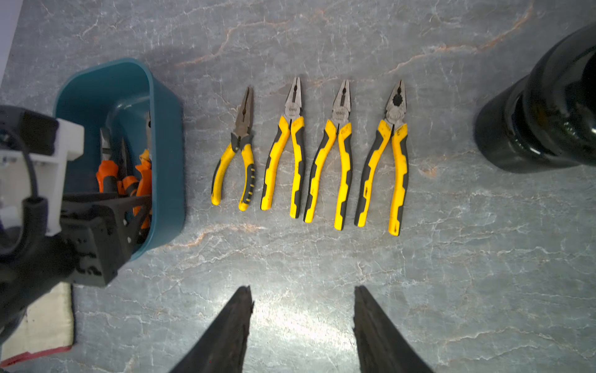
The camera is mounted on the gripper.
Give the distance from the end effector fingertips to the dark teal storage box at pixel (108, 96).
16.4 inches

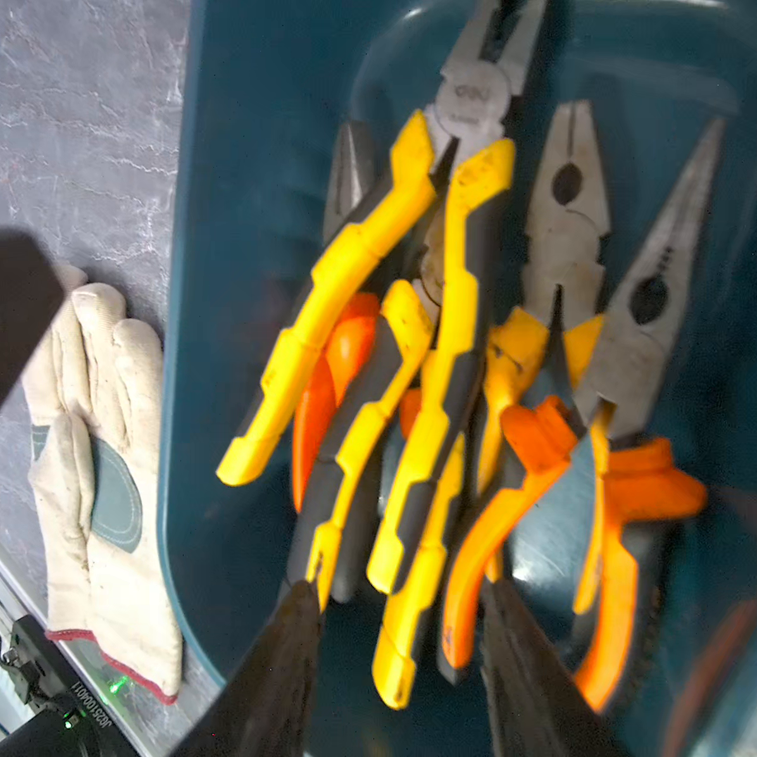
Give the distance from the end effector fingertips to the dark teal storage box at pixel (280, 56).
5.7 inches

